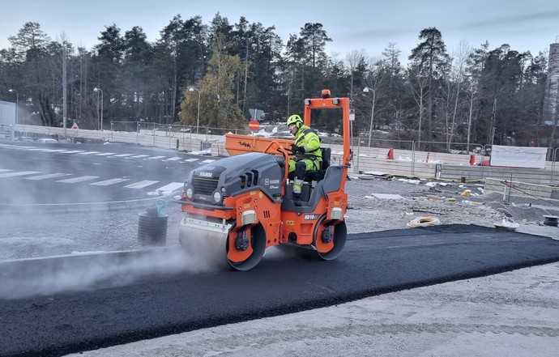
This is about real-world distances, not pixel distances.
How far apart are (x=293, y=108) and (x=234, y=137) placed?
185 ft

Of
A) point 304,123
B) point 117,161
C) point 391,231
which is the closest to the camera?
point 304,123

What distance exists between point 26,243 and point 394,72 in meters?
58.6

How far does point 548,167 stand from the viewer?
93.4ft

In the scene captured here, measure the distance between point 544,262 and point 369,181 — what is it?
47.5 ft

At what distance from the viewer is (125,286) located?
541 centimetres

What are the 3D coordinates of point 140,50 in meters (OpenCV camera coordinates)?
(-20.88, -19.23, 76.00)

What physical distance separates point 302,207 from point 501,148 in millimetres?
22596

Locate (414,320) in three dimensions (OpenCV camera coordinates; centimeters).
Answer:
(141, 148, 529)

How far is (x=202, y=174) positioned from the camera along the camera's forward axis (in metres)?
6.23

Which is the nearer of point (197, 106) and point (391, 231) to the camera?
point (391, 231)

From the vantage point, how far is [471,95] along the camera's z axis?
5044 centimetres

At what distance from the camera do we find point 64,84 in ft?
135

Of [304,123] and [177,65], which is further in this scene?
[177,65]

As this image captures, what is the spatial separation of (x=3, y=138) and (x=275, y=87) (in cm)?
5027

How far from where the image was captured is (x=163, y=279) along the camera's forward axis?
577 cm

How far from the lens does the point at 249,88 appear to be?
6384cm

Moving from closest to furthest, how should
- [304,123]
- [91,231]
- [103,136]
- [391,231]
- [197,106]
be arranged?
1. [304,123]
2. [91,231]
3. [391,231]
4. [103,136]
5. [197,106]

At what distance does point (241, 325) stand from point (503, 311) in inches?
123

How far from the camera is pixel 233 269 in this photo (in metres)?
6.27

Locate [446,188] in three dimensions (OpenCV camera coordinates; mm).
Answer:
(7266, 422, 21969)

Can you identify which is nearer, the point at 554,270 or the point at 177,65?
the point at 554,270

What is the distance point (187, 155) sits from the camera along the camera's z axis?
29.8 m
